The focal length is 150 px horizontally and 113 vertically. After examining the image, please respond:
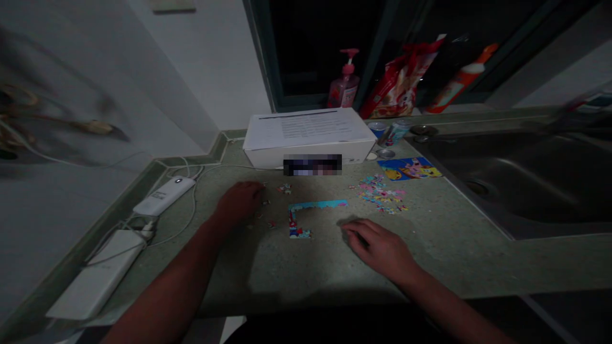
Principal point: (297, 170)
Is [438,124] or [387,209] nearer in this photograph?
[387,209]

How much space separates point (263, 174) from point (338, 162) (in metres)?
0.235

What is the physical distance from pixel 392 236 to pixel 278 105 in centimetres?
64.9

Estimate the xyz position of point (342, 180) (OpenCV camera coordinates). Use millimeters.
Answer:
(130, 37, 429)

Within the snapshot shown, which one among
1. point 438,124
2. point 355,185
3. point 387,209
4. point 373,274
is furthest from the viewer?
point 438,124

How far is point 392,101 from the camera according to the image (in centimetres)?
49.8

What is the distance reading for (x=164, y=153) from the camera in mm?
463

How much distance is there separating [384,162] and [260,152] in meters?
0.389

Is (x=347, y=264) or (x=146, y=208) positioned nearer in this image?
(x=347, y=264)

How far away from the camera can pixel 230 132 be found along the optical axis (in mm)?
596

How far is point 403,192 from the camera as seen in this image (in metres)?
0.393

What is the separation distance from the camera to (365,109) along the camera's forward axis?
0.599 meters

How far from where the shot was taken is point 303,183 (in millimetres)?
430

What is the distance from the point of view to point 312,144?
1.244 ft

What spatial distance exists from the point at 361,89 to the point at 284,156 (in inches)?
19.05

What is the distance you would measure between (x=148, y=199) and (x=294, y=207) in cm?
38.8

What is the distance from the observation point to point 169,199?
15.85 inches

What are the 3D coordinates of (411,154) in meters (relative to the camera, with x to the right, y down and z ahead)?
(0.380, -0.076, 0.495)

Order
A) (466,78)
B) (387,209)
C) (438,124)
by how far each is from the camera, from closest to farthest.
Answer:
(387,209) → (466,78) → (438,124)

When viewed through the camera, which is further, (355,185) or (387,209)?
(355,185)

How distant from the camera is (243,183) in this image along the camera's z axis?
1.245 feet

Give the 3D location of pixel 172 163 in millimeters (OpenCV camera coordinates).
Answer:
(-438, -37, 515)

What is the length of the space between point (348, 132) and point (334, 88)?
9.25 inches
